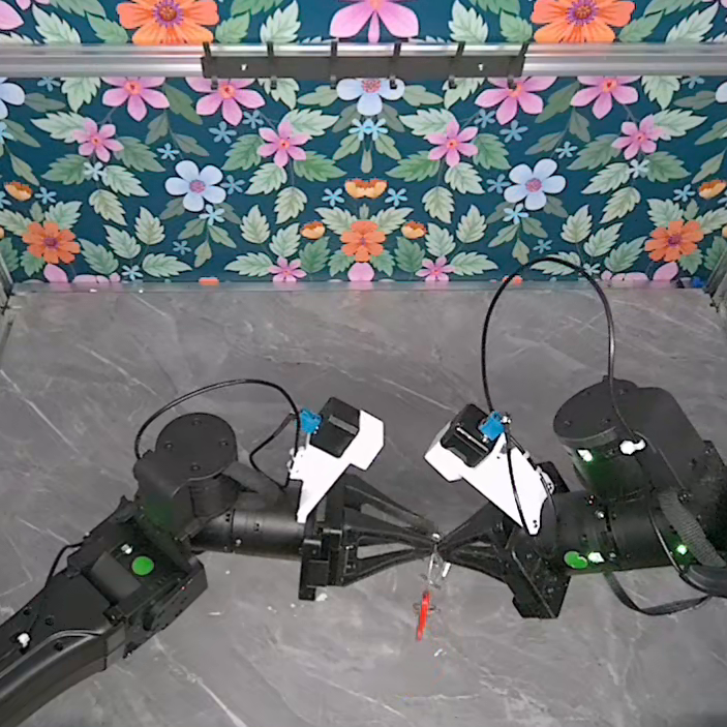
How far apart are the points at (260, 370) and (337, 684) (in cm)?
45.3
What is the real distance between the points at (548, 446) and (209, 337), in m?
0.523
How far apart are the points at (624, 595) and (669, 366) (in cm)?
69.4
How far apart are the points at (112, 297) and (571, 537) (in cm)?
90.3
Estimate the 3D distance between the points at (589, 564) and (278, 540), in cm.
22.4
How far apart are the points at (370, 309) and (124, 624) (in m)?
0.771
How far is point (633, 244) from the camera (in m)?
1.210
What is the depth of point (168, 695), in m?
0.844
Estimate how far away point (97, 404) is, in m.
1.092
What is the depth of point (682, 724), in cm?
82.2
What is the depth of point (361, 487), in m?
0.599
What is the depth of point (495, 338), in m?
1.173
